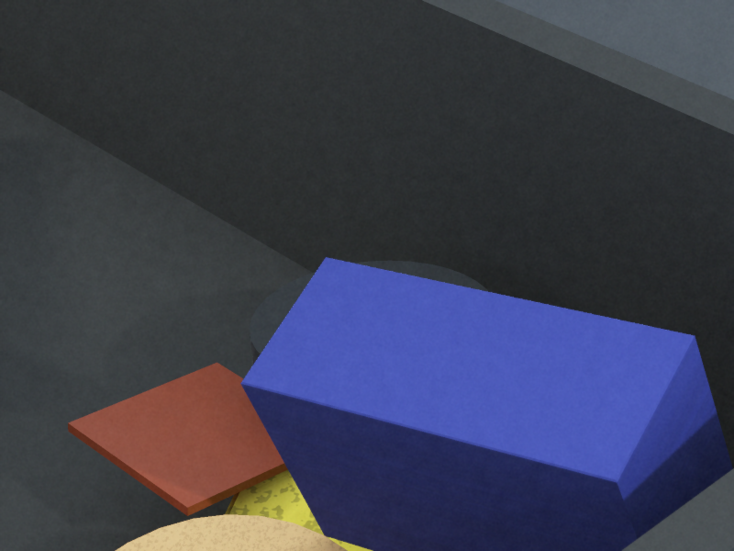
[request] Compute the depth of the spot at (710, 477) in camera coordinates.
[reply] 0.418 metres.
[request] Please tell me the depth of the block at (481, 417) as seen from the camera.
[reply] 0.399 metres.
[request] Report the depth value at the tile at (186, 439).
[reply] 0.513 metres.
